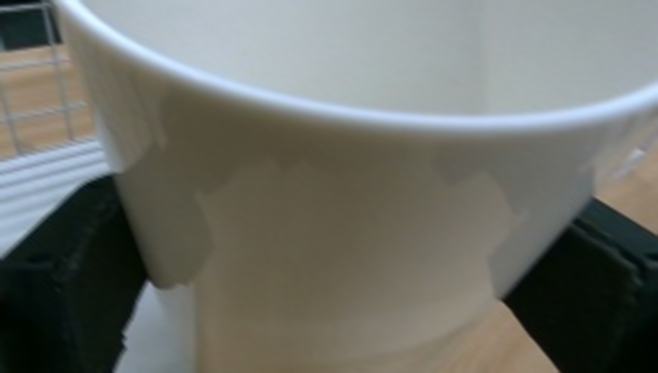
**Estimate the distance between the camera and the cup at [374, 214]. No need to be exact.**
48 mm

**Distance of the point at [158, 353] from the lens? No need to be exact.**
168 mm

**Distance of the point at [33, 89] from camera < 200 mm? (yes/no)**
No

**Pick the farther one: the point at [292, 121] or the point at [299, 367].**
The point at [299, 367]

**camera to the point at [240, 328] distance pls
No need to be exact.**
69 mm

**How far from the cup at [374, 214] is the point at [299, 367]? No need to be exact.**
36 mm

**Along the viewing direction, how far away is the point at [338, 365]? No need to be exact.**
72 mm

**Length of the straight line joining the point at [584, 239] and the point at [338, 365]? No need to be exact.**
44 mm

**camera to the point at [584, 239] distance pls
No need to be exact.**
81 mm

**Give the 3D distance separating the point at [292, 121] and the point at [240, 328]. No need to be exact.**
39 mm

